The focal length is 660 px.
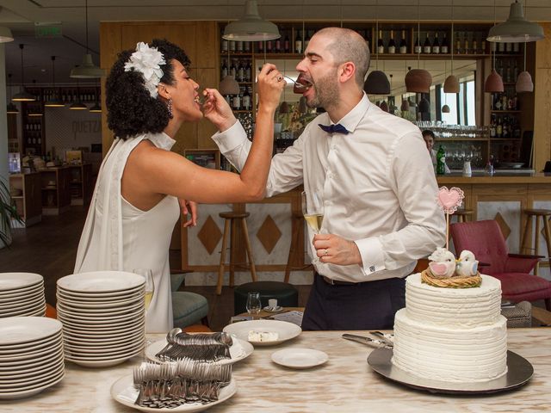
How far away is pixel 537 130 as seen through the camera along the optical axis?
1008cm

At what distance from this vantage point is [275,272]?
7.39 m

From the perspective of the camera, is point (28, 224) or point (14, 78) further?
point (14, 78)

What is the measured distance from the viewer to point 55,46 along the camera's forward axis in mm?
13148

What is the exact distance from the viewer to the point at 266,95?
6.61 feet

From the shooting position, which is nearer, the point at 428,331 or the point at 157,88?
the point at 428,331

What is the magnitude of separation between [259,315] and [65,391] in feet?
7.50

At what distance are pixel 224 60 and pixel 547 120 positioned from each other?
5.06 metres

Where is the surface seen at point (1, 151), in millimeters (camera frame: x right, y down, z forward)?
(-4222, -855, 10094)

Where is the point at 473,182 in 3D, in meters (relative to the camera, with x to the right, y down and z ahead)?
(2.10, -0.25, 6.96)

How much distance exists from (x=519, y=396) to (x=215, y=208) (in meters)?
5.84

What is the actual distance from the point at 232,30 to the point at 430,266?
4.71 m

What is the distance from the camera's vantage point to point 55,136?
72.7 ft

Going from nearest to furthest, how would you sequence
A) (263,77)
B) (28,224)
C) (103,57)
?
(263,77) → (103,57) → (28,224)

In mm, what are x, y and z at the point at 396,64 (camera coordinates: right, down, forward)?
(2070, -2438, 11219)

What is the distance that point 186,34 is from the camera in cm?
980

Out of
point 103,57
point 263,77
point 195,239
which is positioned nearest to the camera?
point 263,77

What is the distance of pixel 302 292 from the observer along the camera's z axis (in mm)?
7051

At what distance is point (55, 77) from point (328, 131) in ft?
59.4

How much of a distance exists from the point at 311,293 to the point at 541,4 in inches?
300

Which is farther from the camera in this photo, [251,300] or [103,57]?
[103,57]

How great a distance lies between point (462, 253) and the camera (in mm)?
1632

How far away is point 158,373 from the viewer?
153 cm
